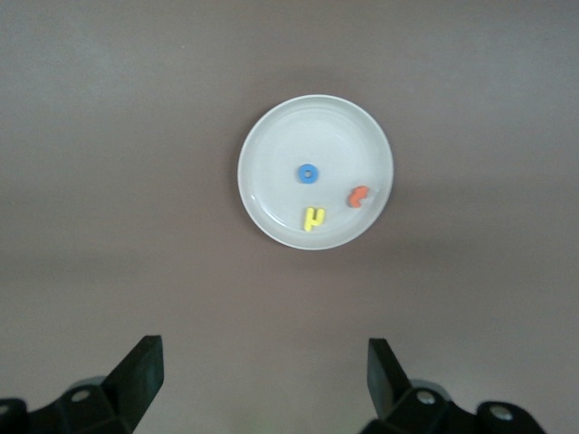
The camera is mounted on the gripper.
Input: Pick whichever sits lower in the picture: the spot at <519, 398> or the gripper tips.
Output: the spot at <519, 398>
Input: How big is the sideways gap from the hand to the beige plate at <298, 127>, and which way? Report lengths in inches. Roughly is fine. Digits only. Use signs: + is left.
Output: -1
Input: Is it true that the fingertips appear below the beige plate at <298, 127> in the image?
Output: yes
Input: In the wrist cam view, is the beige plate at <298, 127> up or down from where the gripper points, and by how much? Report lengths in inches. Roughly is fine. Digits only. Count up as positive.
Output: 6
